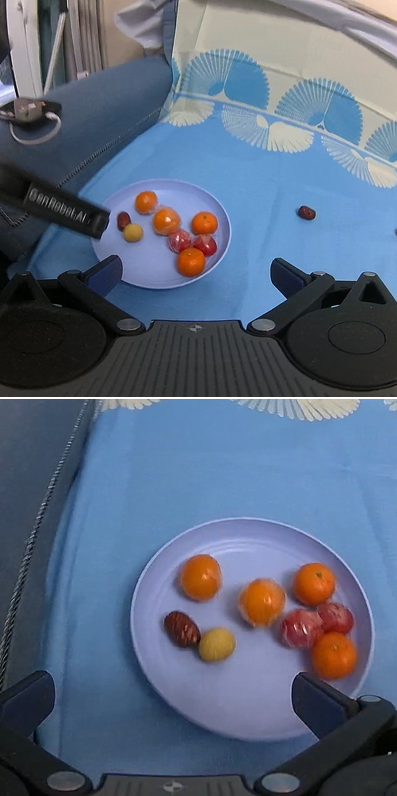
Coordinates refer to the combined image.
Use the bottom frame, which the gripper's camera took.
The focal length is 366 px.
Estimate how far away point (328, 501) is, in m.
0.384
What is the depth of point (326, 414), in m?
0.473
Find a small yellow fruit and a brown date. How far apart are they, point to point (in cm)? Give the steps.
Small yellow fruit: pixel (216, 645), depth: about 27.1 cm
Brown date: pixel (182, 629), depth: about 28.1 cm
Offset across the image: about 2.8 cm
Depth offset = 28.1 - 27.1 = 1.0 cm
Total distance = sqrt(offset across the image^2 + depth offset^2) = sqrt(2.8^2 + 1.0^2) = 3.0 cm
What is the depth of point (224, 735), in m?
0.253
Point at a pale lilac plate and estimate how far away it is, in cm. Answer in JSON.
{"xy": [236, 715], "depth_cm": 25.9}
